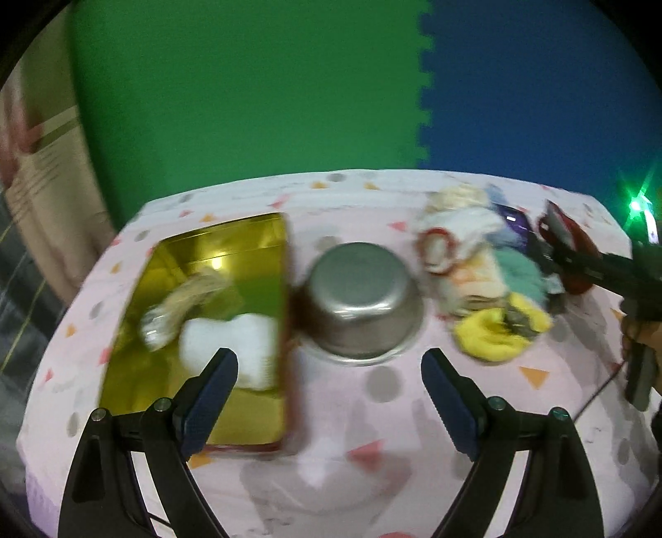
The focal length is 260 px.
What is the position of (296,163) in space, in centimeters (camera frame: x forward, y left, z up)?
(44.4, 6.3, 22.1)

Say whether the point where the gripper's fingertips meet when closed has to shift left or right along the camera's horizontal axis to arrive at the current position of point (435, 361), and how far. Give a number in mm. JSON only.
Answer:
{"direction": "right", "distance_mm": 45}

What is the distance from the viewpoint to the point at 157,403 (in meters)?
0.065

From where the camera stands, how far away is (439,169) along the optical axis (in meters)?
0.435

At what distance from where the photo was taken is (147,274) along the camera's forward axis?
0.242 m

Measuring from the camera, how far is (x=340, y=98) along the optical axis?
355mm

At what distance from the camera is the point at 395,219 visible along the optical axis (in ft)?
1.072

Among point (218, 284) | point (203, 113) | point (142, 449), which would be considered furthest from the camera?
point (203, 113)

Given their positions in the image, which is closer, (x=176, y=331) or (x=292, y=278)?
(x=176, y=331)

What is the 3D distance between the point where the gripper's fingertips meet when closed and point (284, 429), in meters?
0.054

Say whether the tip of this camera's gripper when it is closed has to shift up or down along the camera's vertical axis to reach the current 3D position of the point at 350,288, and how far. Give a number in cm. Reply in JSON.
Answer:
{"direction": "up", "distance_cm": 2.9}

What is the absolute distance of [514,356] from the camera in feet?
0.547

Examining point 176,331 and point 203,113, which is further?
point 203,113

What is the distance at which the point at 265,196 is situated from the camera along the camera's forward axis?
404mm

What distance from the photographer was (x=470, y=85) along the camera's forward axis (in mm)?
297

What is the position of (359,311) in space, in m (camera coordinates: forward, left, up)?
(0.190, -0.023, -0.023)

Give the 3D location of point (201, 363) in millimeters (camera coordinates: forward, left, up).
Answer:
(175, 101, -65)

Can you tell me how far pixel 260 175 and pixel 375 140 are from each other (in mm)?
230

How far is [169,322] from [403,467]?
0.768 ft

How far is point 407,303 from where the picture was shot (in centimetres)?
20.2

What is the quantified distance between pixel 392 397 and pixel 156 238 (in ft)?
1.406

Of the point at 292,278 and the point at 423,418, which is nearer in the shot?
the point at 423,418

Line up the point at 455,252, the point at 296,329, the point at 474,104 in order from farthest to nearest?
the point at 474,104 > the point at 296,329 > the point at 455,252

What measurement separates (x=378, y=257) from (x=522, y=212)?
0.213 meters

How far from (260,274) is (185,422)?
0.226m

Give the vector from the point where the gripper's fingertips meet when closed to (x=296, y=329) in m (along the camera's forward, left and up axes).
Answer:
(0.090, 0.028, -0.008)

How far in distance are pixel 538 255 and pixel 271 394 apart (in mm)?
310
